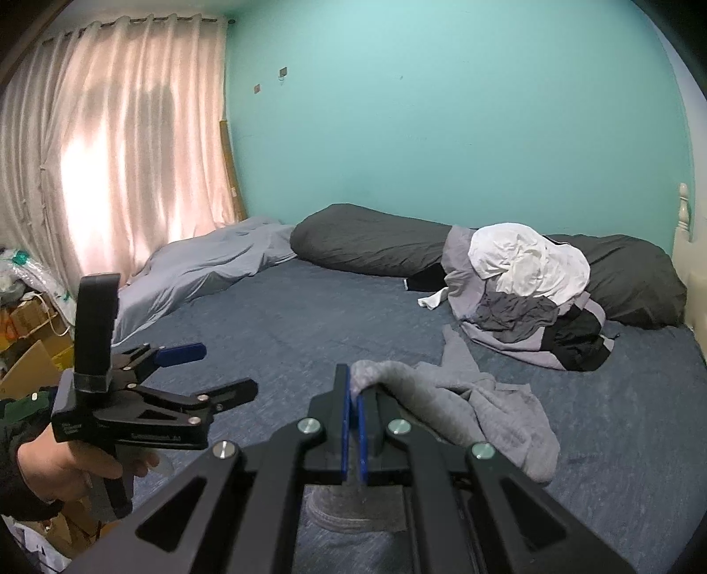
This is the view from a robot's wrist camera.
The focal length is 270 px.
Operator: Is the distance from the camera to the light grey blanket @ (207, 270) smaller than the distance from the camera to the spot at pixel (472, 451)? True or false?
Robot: false
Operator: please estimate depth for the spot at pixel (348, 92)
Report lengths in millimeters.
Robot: 1095 millimeters
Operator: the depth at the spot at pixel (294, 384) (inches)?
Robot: 23.3 inches
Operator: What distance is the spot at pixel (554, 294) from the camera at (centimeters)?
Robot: 66.9 centimeters
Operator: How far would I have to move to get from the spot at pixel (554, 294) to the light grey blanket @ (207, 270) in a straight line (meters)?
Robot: 1.303 meters
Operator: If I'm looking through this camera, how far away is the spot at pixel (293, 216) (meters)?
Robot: 1.643 meters
